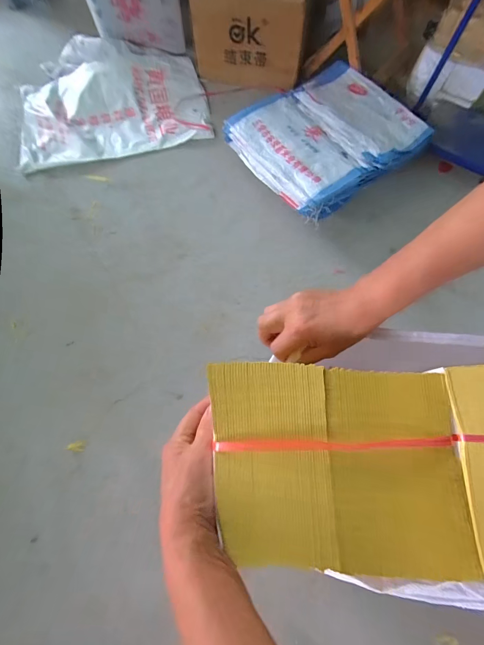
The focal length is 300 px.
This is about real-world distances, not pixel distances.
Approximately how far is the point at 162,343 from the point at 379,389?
0.919 metres

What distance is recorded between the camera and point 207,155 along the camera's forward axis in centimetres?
130.6

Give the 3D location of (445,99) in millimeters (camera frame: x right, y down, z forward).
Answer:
(874, -960, 1300)

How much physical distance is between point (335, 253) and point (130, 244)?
0.826 metres

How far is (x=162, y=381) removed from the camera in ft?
3.550

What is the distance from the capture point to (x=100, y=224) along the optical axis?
1.234 metres

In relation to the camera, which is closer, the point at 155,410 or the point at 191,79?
the point at 155,410

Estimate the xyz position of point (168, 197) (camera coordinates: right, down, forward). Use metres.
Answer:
(-0.309, -0.526, 1.274)

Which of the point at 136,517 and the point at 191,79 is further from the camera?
the point at 191,79

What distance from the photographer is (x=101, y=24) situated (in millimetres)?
1321

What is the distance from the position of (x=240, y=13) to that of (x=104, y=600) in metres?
2.142

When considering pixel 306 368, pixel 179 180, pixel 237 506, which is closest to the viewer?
pixel 237 506

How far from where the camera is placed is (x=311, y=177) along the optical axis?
111.1cm

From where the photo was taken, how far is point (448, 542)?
242 mm

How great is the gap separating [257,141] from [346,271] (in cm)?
61.2

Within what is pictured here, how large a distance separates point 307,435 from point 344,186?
1.088 m

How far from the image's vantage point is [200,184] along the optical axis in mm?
1276

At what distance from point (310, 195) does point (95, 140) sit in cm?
100.4

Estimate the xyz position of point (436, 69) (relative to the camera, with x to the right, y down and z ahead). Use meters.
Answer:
(0.803, -1.044, 1.249)

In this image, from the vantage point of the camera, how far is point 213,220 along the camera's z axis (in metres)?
1.260

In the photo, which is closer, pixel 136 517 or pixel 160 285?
pixel 136 517

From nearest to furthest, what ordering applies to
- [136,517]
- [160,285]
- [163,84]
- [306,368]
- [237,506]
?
1. [237,506]
2. [306,368]
3. [136,517]
4. [160,285]
5. [163,84]

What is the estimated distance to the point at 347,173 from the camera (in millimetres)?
1118
